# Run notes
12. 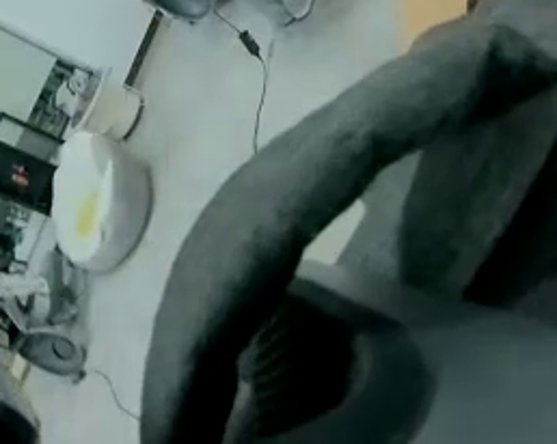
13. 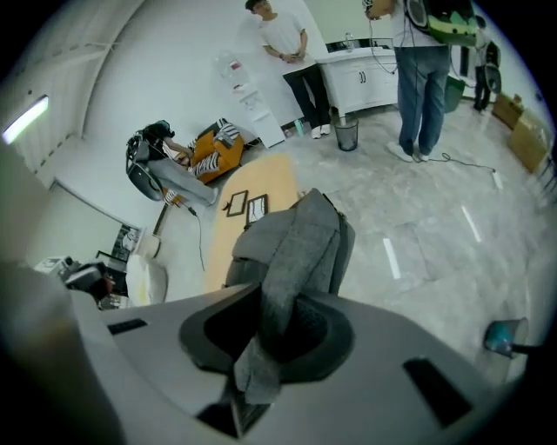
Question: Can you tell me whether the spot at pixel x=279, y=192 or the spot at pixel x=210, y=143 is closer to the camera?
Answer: the spot at pixel x=279, y=192

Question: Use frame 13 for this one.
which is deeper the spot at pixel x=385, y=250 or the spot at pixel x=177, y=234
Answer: the spot at pixel x=177, y=234

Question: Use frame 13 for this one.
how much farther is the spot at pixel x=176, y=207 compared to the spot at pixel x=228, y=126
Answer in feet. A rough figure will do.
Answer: 3 ft

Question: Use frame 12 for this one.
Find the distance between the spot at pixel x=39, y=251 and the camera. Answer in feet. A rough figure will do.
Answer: 7 ft

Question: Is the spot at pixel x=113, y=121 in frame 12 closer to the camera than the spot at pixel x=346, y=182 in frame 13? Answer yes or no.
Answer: no

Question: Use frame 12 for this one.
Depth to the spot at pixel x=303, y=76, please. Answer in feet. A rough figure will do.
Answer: 4 ft

